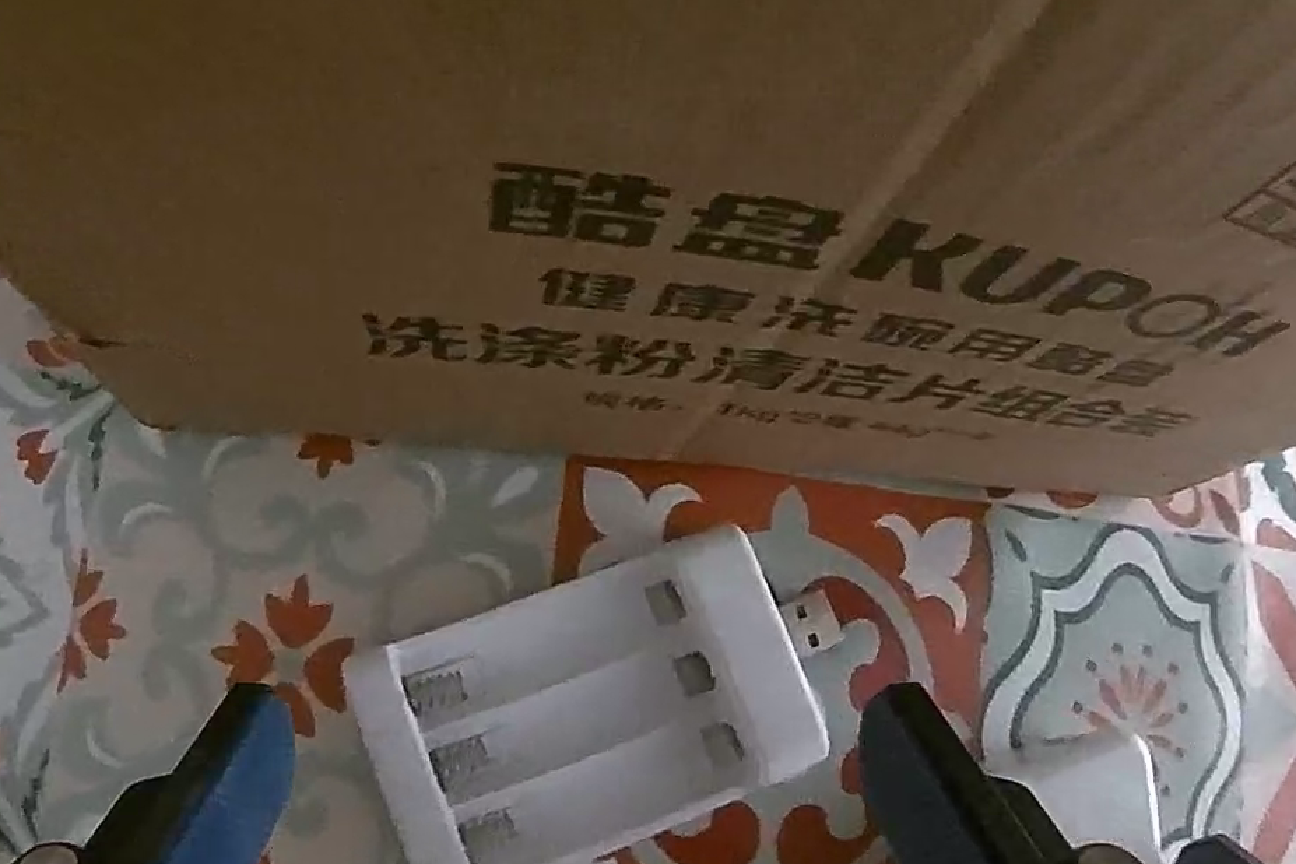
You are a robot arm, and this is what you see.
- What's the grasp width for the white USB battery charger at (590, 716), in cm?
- 4.7 centimeters
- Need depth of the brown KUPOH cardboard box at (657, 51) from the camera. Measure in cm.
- 5.8 centimeters
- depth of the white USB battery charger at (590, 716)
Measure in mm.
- 145 millimeters
